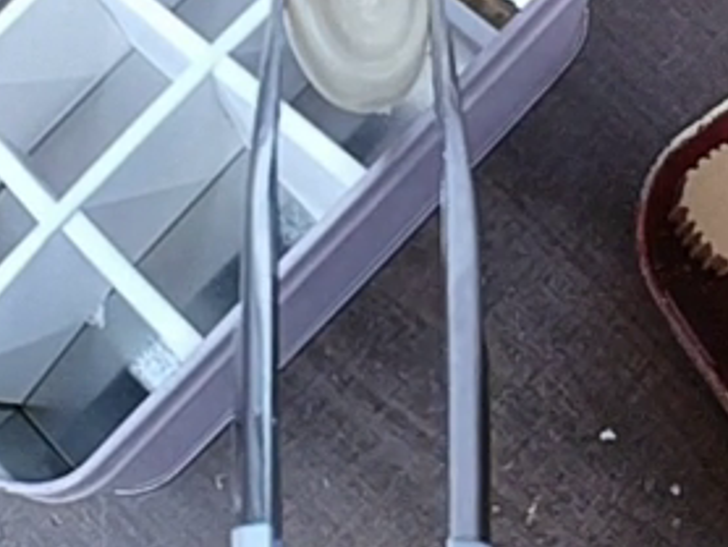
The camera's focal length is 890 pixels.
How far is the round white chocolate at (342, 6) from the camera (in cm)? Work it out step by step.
True span ≈ 2.4 cm
Edges: (286, 6), (425, 6)
Span in pixels = 425 - 286 = 139 px
Depth = focal length × true span / span in pixels = 890 × 2.4 / 139 = 15.4 cm
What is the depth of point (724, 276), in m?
0.202
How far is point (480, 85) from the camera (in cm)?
17.2
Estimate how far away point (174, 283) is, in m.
0.217
